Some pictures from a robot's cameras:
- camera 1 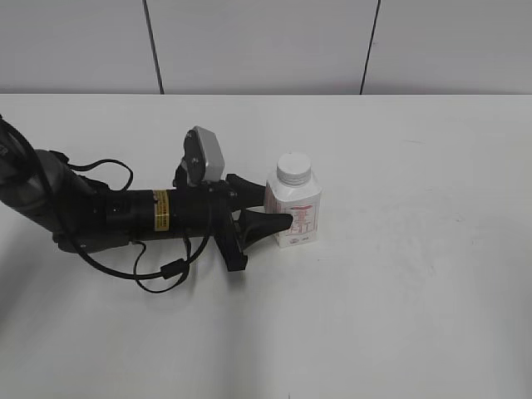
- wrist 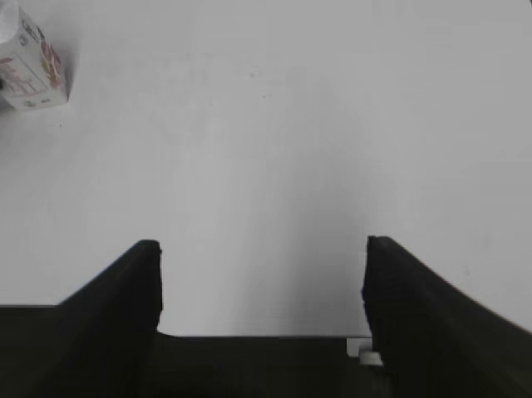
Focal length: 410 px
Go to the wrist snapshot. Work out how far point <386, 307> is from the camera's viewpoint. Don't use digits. ten centimetres
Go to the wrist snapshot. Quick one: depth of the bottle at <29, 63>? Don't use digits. thirty-seven centimetres
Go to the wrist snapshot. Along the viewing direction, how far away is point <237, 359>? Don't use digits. thirty-two centimetres
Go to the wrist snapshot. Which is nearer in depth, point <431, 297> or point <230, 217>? point <431, 297>
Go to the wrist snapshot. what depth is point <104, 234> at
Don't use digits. thirty-seven centimetres
